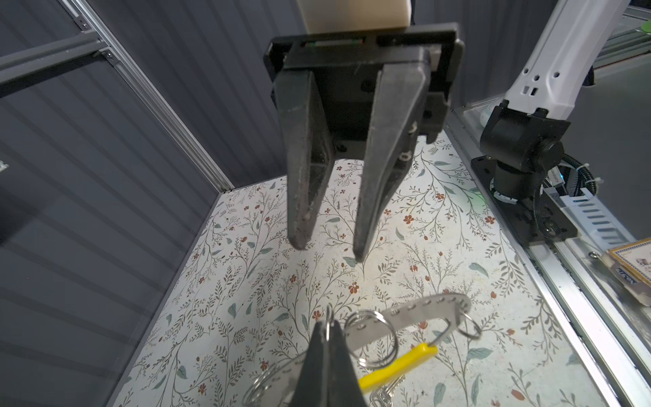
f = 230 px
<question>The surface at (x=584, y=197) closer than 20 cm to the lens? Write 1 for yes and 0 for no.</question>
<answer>0</answer>
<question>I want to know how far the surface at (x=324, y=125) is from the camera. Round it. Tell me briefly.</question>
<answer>Maybe 14 cm.</answer>
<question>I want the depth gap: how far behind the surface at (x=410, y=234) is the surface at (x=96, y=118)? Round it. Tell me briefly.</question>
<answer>Approximately 9 cm.</answer>
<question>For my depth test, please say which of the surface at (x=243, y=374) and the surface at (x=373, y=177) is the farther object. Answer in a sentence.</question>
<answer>The surface at (x=243, y=374) is further away.</answer>
